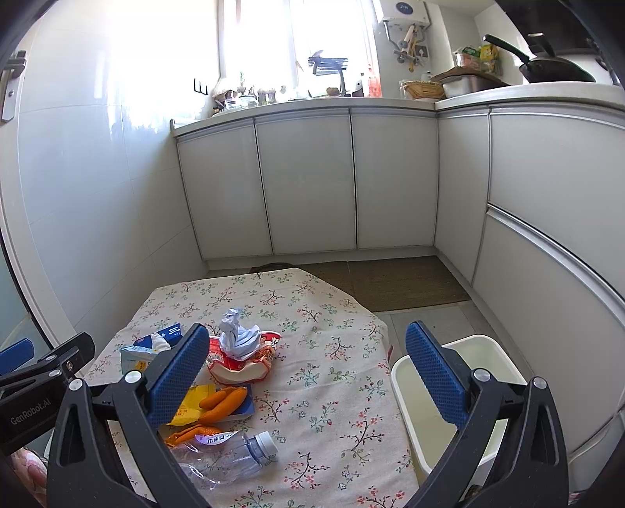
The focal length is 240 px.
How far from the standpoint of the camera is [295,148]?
92.4 centimetres

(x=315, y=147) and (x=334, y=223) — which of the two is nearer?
(x=315, y=147)

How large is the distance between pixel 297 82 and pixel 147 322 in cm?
157.8

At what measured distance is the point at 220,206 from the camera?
1055 mm

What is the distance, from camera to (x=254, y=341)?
1.106 feet

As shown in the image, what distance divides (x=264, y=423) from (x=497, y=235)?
76.5 centimetres

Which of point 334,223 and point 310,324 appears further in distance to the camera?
point 334,223

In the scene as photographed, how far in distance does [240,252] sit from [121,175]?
26.95 inches

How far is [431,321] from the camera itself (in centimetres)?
74.6

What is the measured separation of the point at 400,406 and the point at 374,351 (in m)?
0.11

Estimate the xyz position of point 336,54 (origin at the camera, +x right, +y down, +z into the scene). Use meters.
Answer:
(0.171, -1.178, 1.015)

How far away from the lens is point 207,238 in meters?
1.14

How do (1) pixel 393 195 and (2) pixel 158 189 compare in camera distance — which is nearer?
(2) pixel 158 189

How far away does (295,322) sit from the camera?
0.46 m

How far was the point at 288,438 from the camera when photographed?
9.77 inches

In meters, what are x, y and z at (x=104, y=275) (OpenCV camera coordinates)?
(-0.624, 0.051, 0.549)

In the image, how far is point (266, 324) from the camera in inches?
17.93
